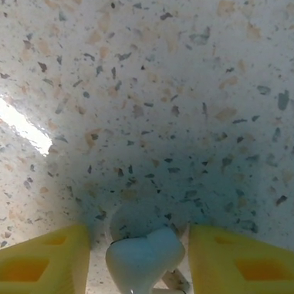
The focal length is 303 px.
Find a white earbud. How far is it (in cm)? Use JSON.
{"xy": [144, 259], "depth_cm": 8.4}
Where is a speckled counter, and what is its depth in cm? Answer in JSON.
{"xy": [117, 55], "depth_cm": 7.7}
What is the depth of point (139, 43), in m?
0.08
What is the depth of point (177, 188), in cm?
8.7
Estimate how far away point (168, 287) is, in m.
0.10
